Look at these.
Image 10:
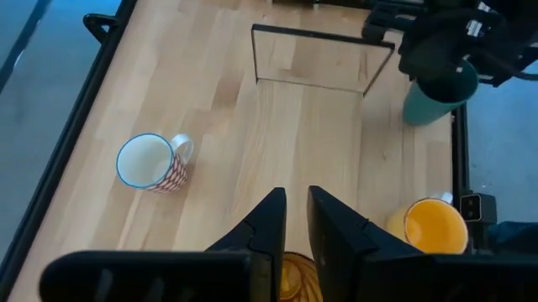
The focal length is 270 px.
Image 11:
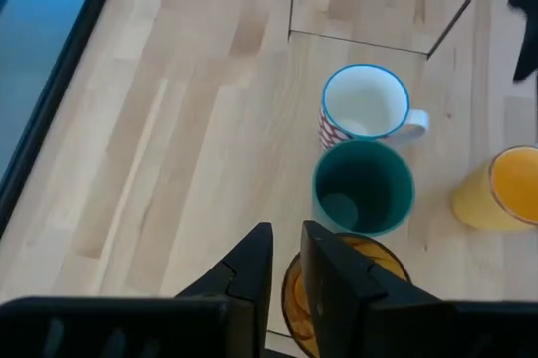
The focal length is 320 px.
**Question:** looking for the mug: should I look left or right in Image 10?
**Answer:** Left

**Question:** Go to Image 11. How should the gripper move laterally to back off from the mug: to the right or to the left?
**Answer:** Left

